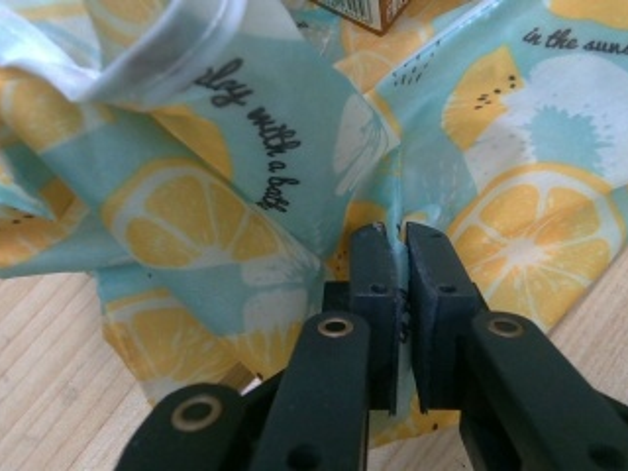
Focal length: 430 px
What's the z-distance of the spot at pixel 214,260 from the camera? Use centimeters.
10.6 centimeters

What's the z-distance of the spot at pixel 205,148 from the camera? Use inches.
3.5 inches

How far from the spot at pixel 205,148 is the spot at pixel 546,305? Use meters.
0.084 meters

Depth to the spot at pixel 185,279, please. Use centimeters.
10.5 centimeters

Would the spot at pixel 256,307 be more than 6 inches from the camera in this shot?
no

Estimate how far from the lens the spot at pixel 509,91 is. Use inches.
4.9 inches

